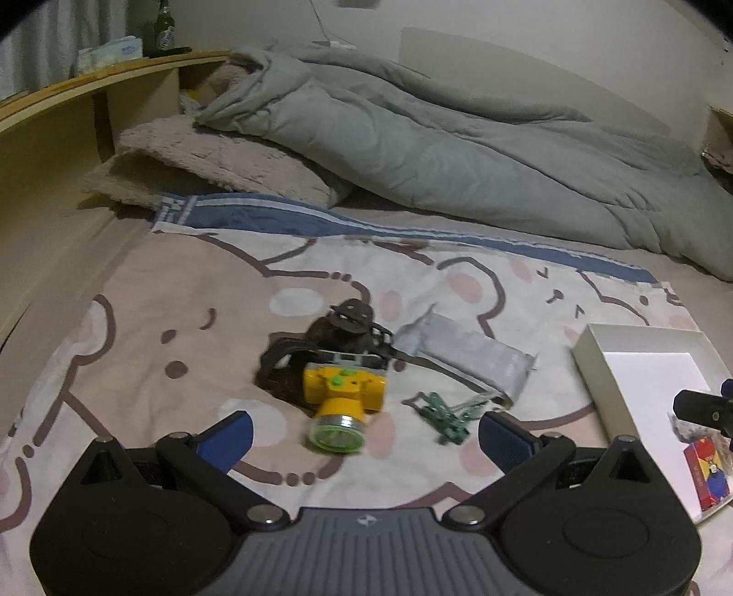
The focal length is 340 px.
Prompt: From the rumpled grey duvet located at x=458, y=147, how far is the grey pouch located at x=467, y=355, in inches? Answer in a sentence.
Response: They're about 19.4 in apart.

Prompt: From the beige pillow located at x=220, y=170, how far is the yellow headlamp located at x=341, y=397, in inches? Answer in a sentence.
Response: They're about 16.6 in apart.

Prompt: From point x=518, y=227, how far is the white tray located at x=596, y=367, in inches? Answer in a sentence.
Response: They're about 15.3 in apart.

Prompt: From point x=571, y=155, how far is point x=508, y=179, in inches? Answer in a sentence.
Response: They're about 9.1 in apart.

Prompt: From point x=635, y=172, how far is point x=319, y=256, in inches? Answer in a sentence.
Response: They're about 34.8 in apart.

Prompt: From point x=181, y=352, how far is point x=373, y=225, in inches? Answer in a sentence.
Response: They're about 14.9 in apart.

